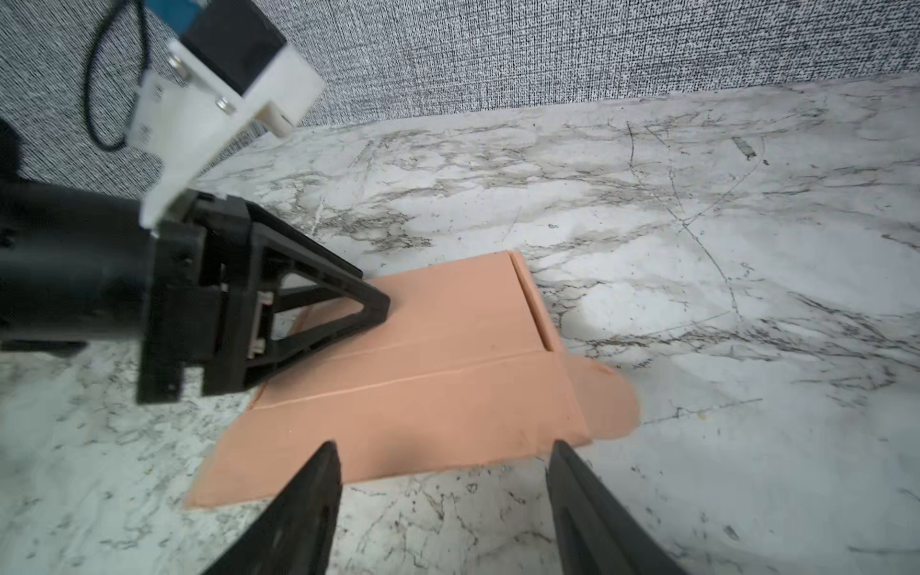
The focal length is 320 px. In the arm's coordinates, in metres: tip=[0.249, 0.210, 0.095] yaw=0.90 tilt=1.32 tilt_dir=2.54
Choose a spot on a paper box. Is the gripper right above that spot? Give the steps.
Paper box: at (448, 379)
Where the gripper would land: (491, 539)
Offset right in the image ≈ -0.007 m
Offset up in the image ≈ 0.042 m
Image right, in the arm's axes = (cos(yaw), sin(yaw)) = (cos(0.90), sin(0.90)) = (0.622, 0.783)
Image up, in the arm's axes = (-sin(yaw), cos(yaw)) = (-0.783, 0.622)
Move = offset right × image right + offset up × image up = -0.007 × (0.622, 0.783) + 0.042 × (-0.783, 0.622) = (-0.037, 0.021) m
Goal = tip + move = (0.249, 0.210) + (-0.037, 0.021) = (0.212, 0.231) m
Length of the move = √((-0.037)² + 0.021²) = 0.043 m
Lined up (within 0.02 m)? 0.043 ≥ 0.02, so no
